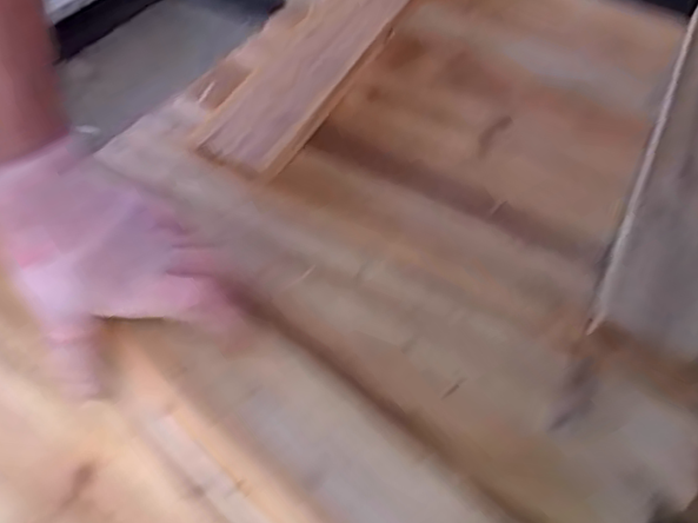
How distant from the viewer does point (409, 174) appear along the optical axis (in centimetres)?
59.2

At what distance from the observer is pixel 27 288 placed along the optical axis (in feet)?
1.231

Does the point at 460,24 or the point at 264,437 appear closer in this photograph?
the point at 264,437

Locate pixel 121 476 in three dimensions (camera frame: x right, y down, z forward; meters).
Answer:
(-0.134, 0.126, 0.403)

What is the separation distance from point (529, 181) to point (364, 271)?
0.186 m

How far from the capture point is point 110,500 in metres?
0.394

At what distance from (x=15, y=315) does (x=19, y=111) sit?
0.167 m

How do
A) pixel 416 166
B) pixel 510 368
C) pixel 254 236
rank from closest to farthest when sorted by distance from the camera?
pixel 510 368 < pixel 254 236 < pixel 416 166

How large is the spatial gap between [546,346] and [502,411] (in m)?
0.065

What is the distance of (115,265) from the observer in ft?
1.245

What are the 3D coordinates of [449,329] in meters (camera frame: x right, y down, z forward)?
(0.069, 0.047, 0.479)

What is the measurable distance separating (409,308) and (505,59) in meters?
0.336

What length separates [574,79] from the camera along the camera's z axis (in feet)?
2.257

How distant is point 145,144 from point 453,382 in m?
0.328

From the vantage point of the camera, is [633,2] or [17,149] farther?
[633,2]

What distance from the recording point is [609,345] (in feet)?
1.563

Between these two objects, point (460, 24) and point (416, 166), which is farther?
point (460, 24)

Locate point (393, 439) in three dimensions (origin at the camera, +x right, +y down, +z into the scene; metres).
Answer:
(0.025, 0.101, 0.393)

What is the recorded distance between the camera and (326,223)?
21.25 inches

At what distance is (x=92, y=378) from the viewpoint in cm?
41.0

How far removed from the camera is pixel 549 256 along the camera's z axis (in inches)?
21.08

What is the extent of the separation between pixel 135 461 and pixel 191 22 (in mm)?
928

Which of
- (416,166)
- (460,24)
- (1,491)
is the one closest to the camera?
(1,491)
